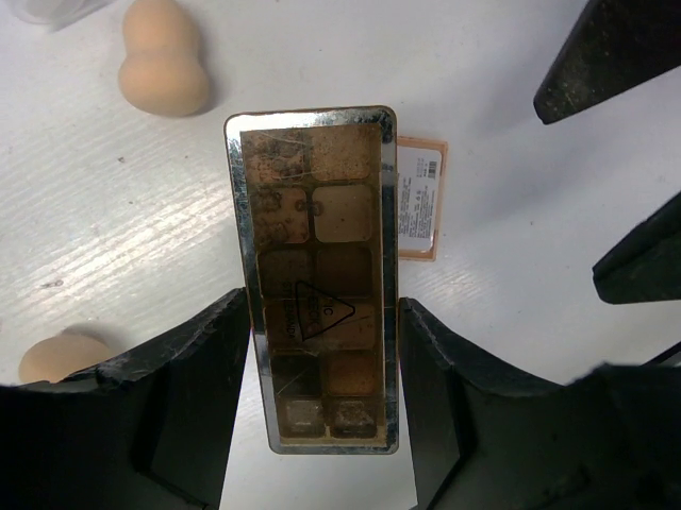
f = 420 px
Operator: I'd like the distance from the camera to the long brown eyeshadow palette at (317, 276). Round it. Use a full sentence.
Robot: In camera coordinates, the long brown eyeshadow palette at (317, 276) has a depth of 14 centimeters.
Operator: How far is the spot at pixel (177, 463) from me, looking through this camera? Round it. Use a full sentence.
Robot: From where the picture was taken, the spot at pixel (177, 463) is about 8 centimeters away.
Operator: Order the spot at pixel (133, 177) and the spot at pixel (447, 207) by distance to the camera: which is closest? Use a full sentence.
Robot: Between the spot at pixel (133, 177) and the spot at pixel (447, 207), the one closer to the camera is the spot at pixel (133, 177).
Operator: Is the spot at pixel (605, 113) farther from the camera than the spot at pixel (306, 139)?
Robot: yep
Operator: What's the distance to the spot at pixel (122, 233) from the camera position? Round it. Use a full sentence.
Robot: The estimated depth of the spot at pixel (122, 233) from the camera is 22 centimeters.
